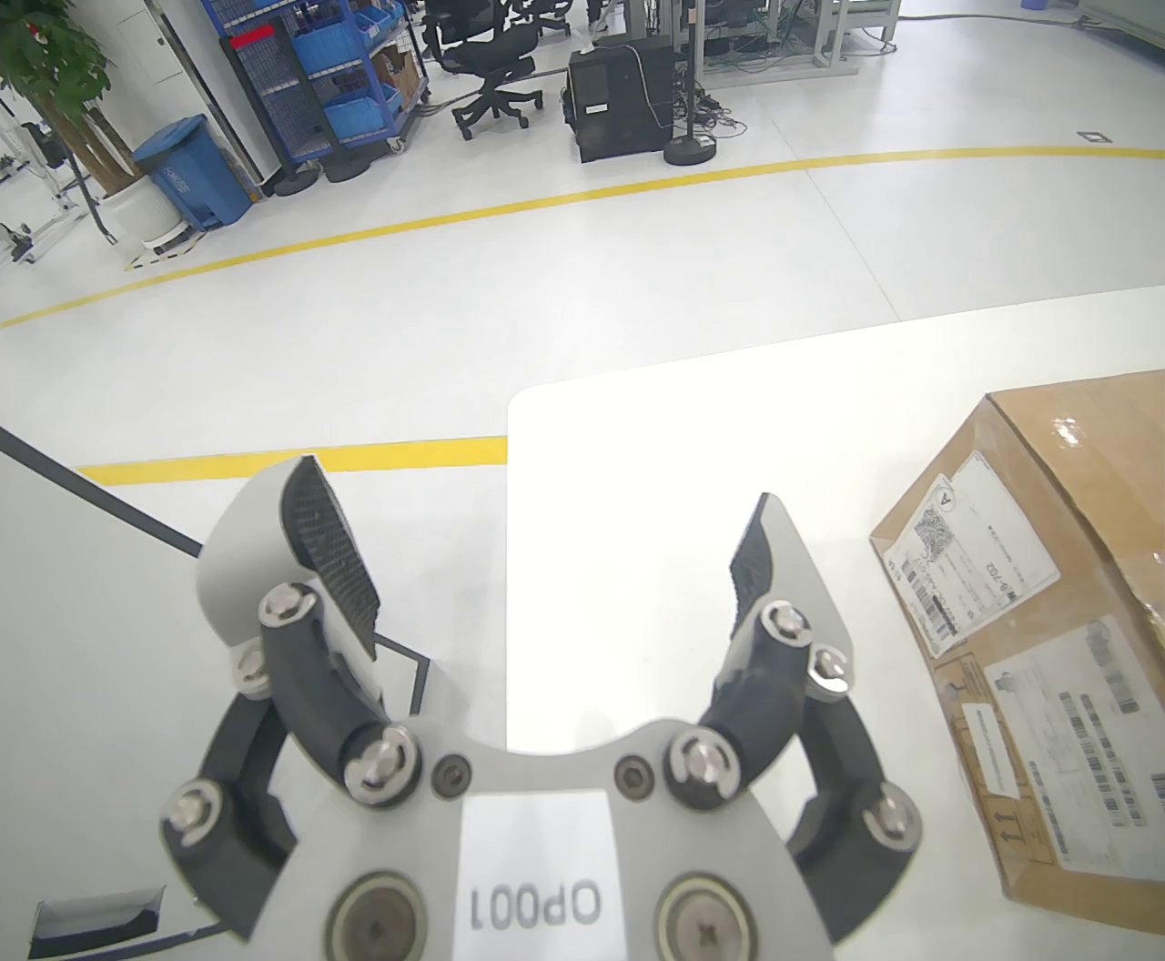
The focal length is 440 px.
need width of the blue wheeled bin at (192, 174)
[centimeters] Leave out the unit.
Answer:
41.5
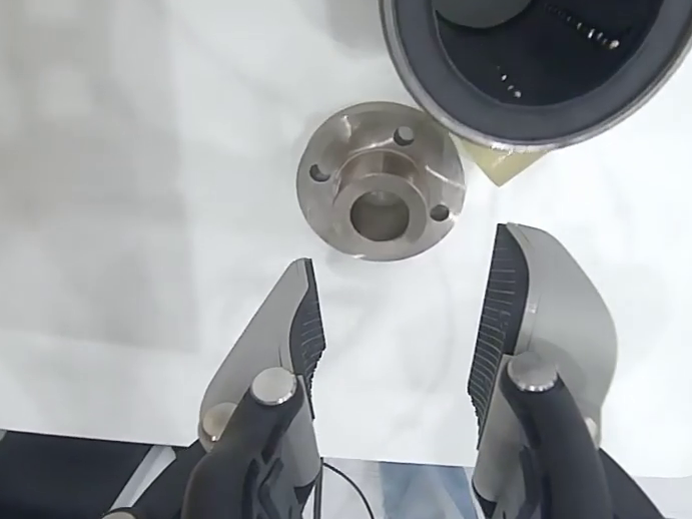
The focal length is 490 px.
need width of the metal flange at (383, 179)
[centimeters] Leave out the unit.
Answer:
5.5
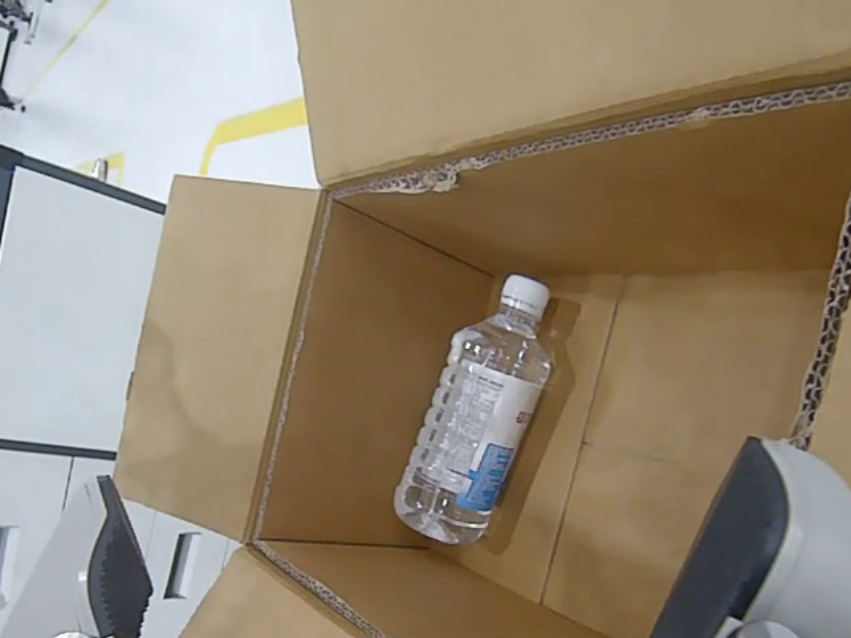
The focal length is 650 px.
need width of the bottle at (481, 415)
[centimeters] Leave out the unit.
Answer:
6.7
